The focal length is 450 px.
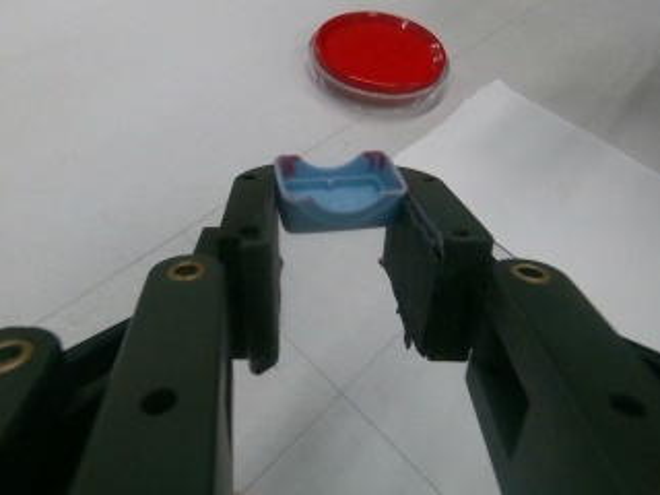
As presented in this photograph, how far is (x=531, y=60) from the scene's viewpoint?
0.955 ft

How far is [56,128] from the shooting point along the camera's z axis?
0.675 feet

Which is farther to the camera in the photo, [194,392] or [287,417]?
[287,417]

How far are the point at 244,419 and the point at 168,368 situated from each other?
101mm

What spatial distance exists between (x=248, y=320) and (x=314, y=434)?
80 mm

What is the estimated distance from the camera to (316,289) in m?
0.176

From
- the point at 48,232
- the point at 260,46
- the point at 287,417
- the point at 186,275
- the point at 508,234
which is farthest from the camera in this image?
the point at 260,46

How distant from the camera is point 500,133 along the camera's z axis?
246 mm

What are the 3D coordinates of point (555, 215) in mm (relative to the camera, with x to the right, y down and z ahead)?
(105, -15, 216)

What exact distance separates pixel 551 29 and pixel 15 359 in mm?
366

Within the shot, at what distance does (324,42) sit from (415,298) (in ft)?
0.676

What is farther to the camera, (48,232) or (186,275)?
(48,232)

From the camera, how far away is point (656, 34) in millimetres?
333

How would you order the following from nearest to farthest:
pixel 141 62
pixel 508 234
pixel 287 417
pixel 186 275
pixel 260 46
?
pixel 186 275, pixel 287 417, pixel 508 234, pixel 141 62, pixel 260 46

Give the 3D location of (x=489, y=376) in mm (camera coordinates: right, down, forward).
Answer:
(27, 22, 77)

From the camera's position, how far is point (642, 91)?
0.287 m

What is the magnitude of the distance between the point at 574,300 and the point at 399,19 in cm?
24.9

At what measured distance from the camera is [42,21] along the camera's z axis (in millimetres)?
253

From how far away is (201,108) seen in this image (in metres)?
0.227

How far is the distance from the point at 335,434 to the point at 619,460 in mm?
113

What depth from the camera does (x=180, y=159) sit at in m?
0.205

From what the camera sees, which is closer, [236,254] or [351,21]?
[236,254]

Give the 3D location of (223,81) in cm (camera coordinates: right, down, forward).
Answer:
(-5.9, -9.2, 24.2)
